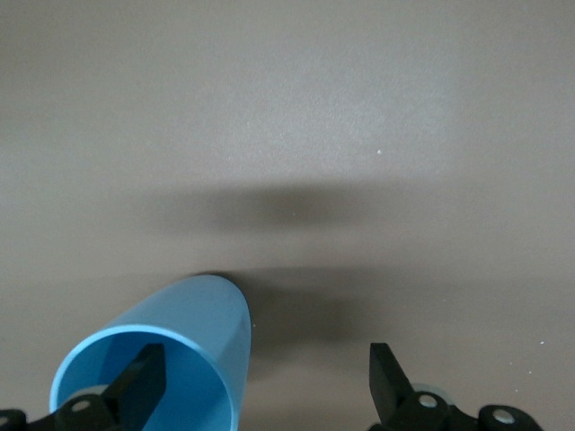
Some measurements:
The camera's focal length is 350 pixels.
how far left or right do the fingers have to go to be in line with the blue cup left: 35 mm
In the end effector frame, what up/down move lines me up with the blue cup? up: 13 mm
Given the gripper's current pointing direction, how far ahead of the fingertips is the blue cup? 10 mm
